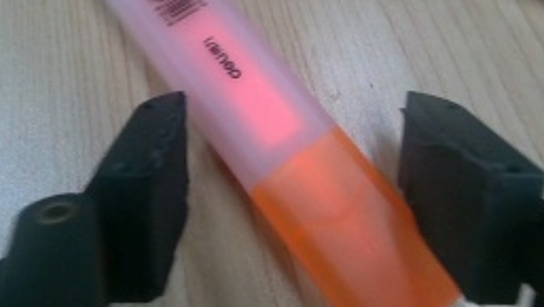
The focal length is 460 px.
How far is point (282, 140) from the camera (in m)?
0.098
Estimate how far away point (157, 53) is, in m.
0.112
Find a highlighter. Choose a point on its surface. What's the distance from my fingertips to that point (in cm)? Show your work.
Where the fingertips would meet: at (291, 127), depth ≈ 11.2 cm
Highlighter: at (252, 102), depth ≈ 10.2 cm
Forward = object depth − fingertip depth = 10.2 − 11.2 = -1.0 cm
Right of the fingertips ≈ -0.9 cm
Down from the fingertips ≈ -0.6 cm
Distance = √(forward² + right² + down²) = √((-1.0)² + (-0.9)² + (-0.6)²) = 1.5 cm
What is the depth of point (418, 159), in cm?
8.3
